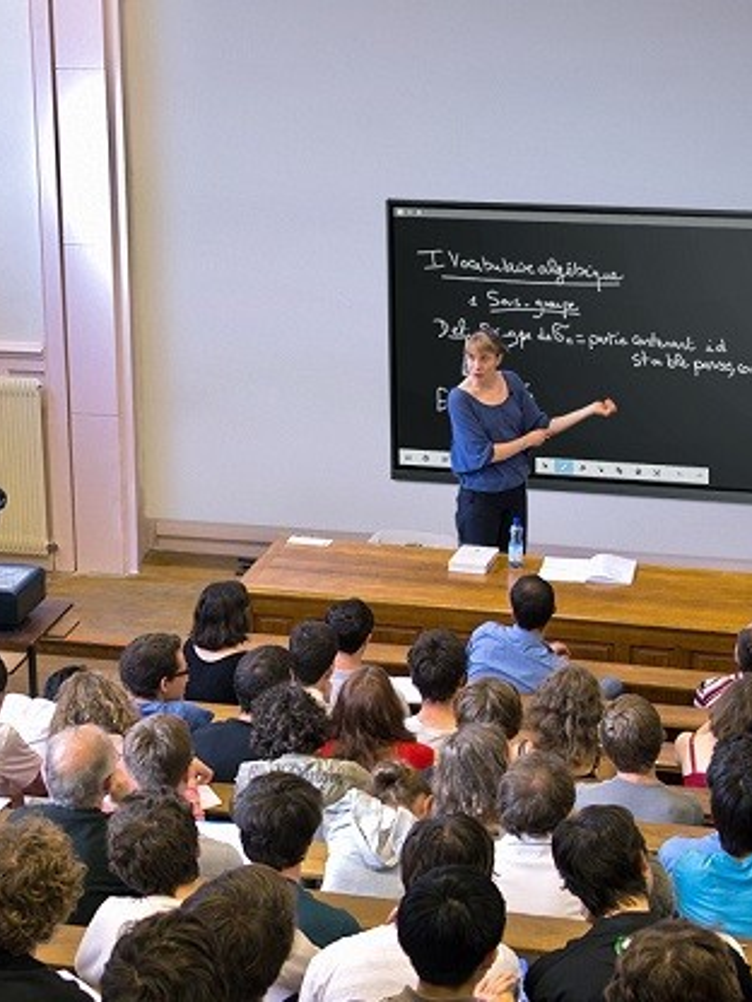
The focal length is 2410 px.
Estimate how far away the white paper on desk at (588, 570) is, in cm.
949.2
